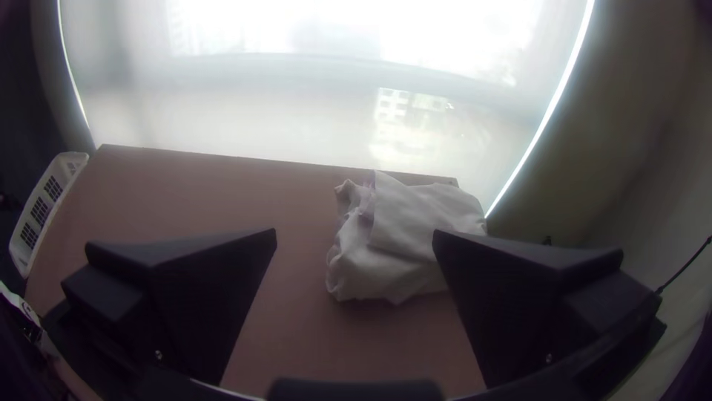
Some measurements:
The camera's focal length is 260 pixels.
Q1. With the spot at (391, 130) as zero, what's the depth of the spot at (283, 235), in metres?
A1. -0.248 meters

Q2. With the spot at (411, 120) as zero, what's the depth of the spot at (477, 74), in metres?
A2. -0.113 meters

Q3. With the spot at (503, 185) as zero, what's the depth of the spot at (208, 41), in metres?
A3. -0.281 meters

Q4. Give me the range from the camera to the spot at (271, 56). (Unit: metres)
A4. 0.597 meters

